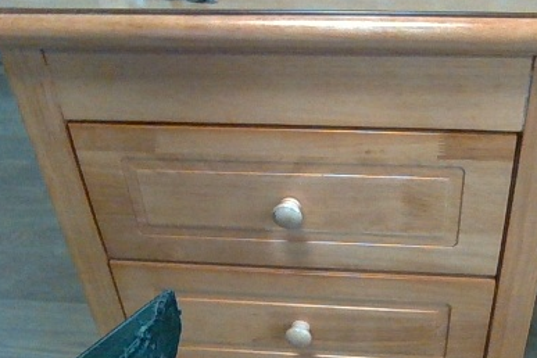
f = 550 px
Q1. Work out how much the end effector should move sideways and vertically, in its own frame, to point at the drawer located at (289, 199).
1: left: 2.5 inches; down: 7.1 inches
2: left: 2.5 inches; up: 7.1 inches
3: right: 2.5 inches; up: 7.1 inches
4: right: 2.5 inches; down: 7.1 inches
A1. 1

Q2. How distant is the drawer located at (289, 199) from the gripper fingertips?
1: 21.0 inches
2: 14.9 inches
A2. 2

